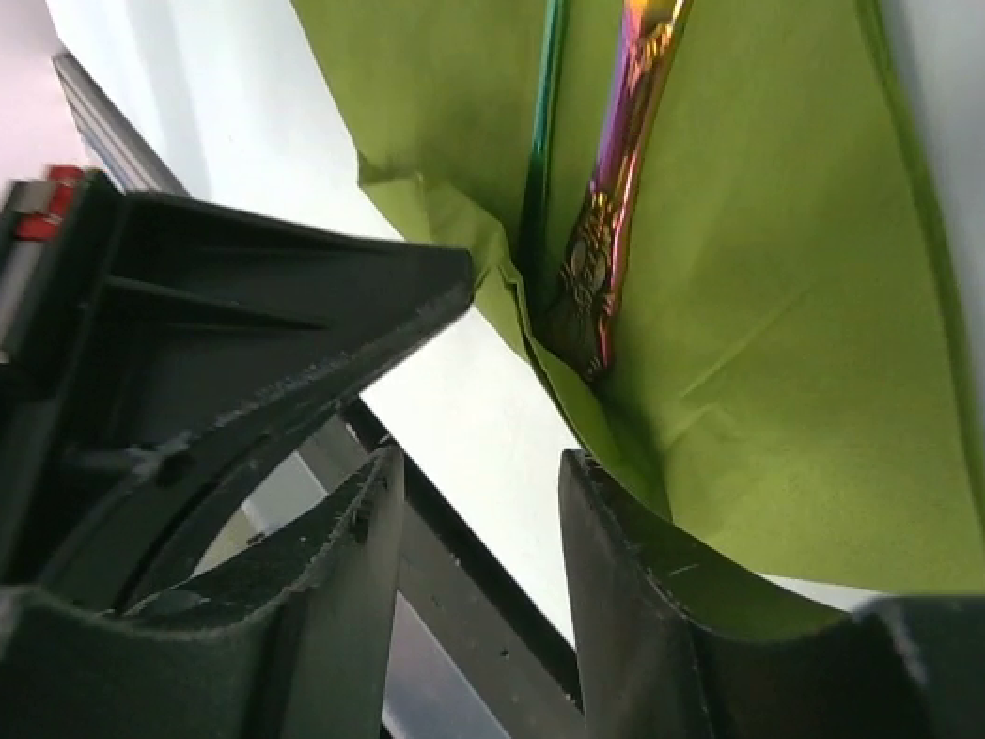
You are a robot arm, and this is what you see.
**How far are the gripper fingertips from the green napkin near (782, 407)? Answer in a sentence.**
Distance from the claw tips to the green napkin is estimated at 70 millimeters.

